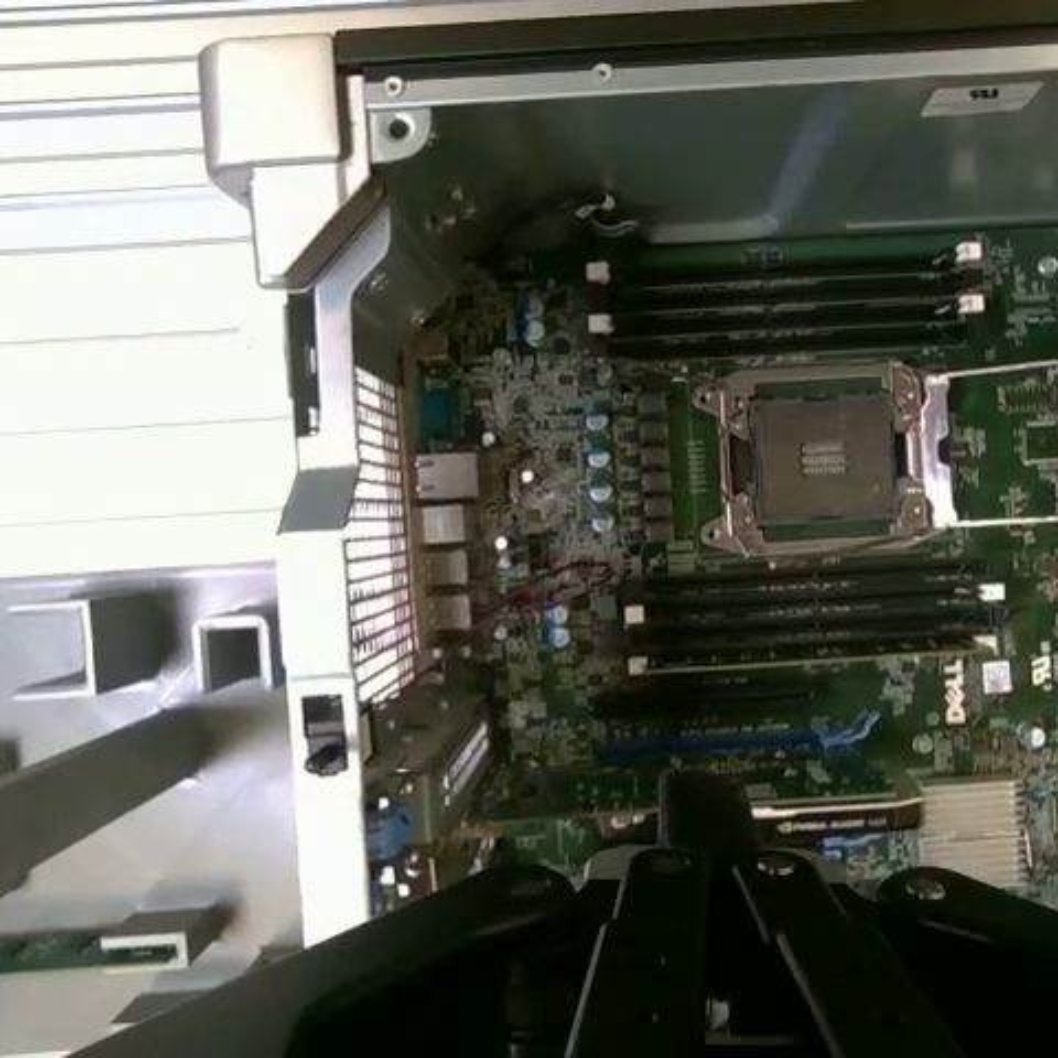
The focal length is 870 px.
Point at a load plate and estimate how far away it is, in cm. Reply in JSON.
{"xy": [1023, 430], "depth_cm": 35.9}
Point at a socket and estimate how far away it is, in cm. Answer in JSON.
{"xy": [821, 455], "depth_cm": 35.5}
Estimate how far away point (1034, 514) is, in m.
0.360
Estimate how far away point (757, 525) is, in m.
0.354
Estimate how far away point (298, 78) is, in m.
0.204
